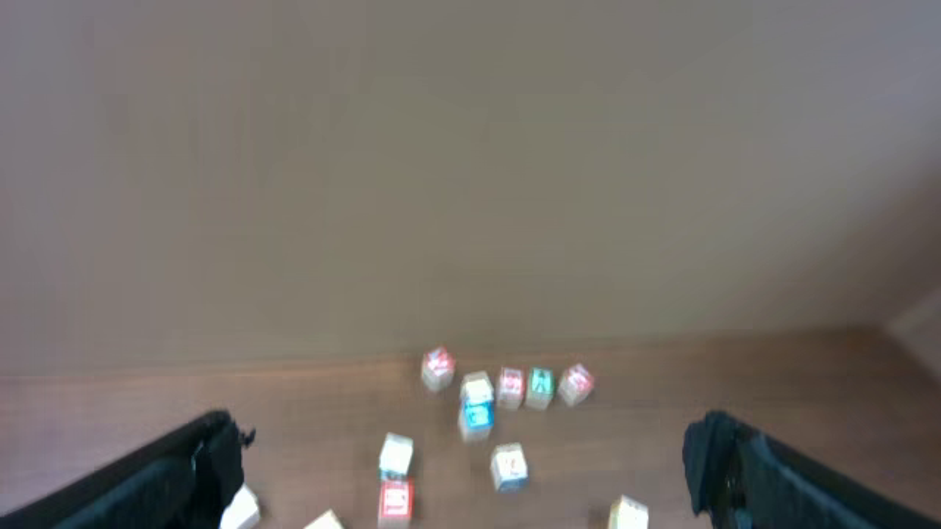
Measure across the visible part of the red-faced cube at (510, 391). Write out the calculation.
Actual size: about 4.7 cm
Endpoints: (510, 369), (510, 407)
Size in the image = 407 - 369 = 38 px
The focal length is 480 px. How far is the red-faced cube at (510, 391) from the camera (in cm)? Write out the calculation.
Depth = focal length * actual size / size in the image = 480 * 4.7 / 38 = 59.4 cm
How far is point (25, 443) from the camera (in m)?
0.453
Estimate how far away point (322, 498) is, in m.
0.472
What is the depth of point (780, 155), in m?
0.506
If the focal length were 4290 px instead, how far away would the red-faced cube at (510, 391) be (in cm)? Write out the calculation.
Depth = focal length * actual size / size in the image = 4290 * 4.7 / 38 = 530.6 cm
